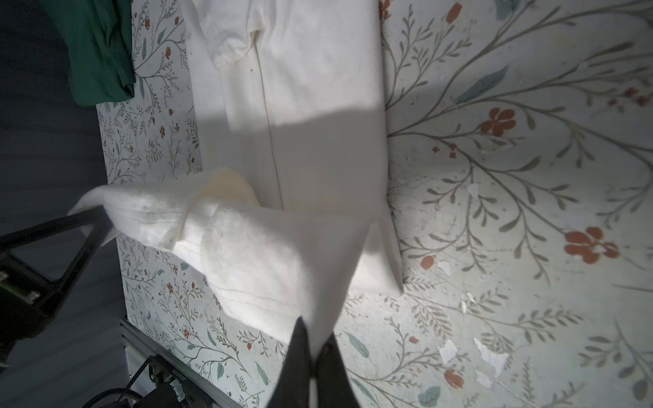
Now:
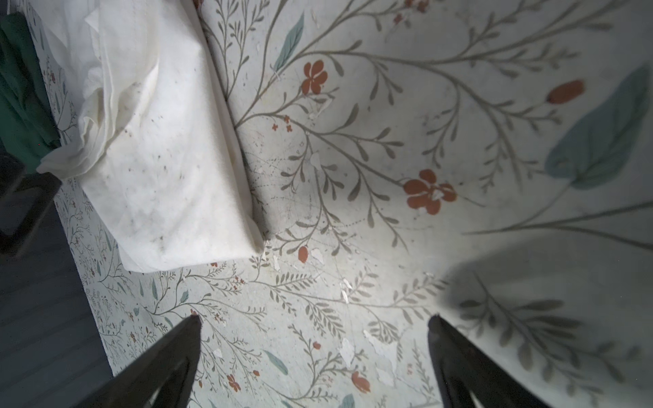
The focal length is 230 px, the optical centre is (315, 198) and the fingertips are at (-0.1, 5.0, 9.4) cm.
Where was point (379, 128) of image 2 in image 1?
[557, 182]
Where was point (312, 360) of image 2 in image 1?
[403, 351]
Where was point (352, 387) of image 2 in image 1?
[442, 381]
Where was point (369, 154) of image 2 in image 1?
[537, 200]
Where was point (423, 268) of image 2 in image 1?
[561, 302]
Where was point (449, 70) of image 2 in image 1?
[648, 158]
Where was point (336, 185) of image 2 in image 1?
[490, 215]
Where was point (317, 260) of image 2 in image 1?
[442, 271]
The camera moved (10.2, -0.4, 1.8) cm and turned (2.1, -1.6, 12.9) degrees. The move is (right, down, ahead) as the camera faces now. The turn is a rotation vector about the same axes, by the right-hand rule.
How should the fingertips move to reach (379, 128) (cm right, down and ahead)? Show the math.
Match in image 1: (557, 182)
Lens distortion: small
With the camera's turn undone = (557, 182) rotated by (-2.1, 1.6, -12.9) degrees = (560, 134)
Disparity in x = 560 − 379 = 181 px
Pixels from centre = 560 − 315 = 245 px
Depth = (focal length × move right − pixels from centre × move ahead) / disparity = (230 × 10.2 − 245 × 1.8) / 181 = (2346 − 441) / 181 = 1905 / 181 = 10.5 cm
Right of the camera = (x − centre x) × depth / focal length = (379 − 315) × 10.5 / 230 = 2.9 cm
Down from the camera = (y − centre y) × depth / focal length = (128 − 198) × 10.5 / 230 = -3.2 cm
From the fingertips = (right, down, depth) − fingertips = (2.9, -3.2, 10.5) − (-0.1, 5.0, 9.4) = (3.0, -8.2, 1.1) cm
Between the fingers? no
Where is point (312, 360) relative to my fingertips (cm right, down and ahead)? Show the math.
Match in image 1: (403, 351)
Lens distortion: small
With the camera's turn undone = (403, 351) rotated by (-2.1, 1.6, -12.9) degrees = (447, 340)
Disparity in x = 447 − 312 = 135 px
Pixels from centre = 447 − 315 = 132 px
Depth = (focal length × move right − pixels from centre × move ahead) / disparity = (230 × 10.2 − 132 × 1.8) / 135 = (2346 − 237.6) / 135 = 2108.4 / 135 = 15.6 cm
Right of the camera ≈ -0.2 cm
Down from the camera ≈ 10.3 cm
From the fingertips = (right, down, depth) − fingertips = (-0.2, 10.3, 15.6) − (-0.1, 5.0, 9.4) = (-0.1, 5.3, 6.2) cm
Between the fingers? no
